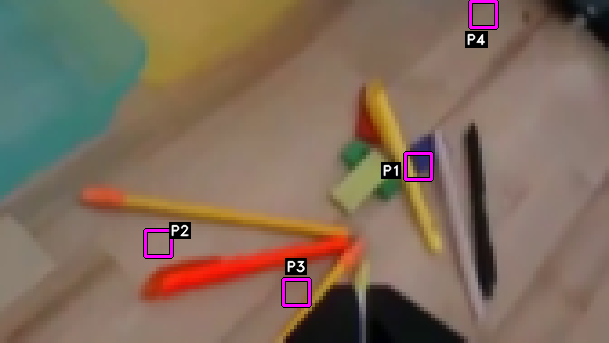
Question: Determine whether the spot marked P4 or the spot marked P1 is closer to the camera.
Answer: spot marked P1

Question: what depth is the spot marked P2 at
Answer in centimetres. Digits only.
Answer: 38.4

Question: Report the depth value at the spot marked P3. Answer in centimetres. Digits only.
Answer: 40.3

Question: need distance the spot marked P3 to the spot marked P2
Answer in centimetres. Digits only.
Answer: 9.2

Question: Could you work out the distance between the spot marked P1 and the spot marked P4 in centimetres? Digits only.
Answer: 20.2

